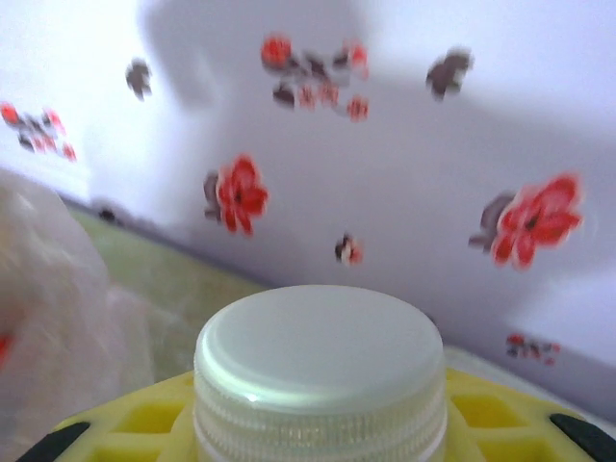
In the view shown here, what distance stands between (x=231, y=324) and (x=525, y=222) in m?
0.393

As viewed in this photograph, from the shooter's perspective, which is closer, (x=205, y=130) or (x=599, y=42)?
(x=599, y=42)

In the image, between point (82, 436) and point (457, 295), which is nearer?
point (82, 436)

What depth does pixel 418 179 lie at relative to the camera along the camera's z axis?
39.5cm

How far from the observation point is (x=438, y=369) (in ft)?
0.233

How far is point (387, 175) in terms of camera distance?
40.3 centimetres

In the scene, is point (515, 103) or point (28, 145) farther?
point (28, 145)

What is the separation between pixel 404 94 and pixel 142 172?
0.352 m

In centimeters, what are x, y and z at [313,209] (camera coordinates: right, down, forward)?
(0.3, -2.7, 45.5)

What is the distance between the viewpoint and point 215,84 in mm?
402

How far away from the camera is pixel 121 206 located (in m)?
0.550

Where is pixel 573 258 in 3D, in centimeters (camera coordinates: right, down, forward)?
(27.8, 2.8, 39.3)

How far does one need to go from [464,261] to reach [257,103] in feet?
0.961

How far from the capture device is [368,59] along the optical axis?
1.132 feet

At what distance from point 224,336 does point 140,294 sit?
446mm

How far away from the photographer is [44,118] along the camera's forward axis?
19.64 inches

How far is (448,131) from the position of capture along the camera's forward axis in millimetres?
360

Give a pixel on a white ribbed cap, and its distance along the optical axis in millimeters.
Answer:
(320, 370), 64 millimeters
